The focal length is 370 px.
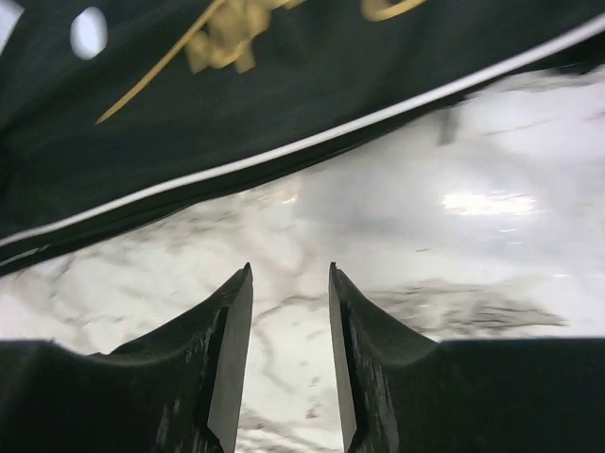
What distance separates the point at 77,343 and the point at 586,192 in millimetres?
319

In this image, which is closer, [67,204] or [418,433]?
[418,433]

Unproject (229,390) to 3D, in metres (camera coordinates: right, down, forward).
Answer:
(-0.021, 0.044, 0.101)

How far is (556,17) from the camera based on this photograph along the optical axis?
0.392ft

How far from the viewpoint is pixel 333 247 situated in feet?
0.607

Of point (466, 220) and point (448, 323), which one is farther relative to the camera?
point (448, 323)

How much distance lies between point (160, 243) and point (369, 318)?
154 mm

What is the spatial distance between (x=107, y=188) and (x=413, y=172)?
149mm

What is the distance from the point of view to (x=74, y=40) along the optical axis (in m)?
0.144

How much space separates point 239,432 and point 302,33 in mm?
258

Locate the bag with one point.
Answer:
(189, 124)

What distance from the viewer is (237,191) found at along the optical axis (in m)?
0.184

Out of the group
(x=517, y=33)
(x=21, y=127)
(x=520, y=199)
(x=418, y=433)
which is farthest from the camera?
(x=21, y=127)

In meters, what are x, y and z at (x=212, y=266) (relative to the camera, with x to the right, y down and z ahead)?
(-0.052, 0.021, 0.208)

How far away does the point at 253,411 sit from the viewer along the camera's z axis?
0.251m

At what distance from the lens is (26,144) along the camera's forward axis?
188 mm

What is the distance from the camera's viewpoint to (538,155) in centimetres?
14.6

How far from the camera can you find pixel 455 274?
0.575 ft
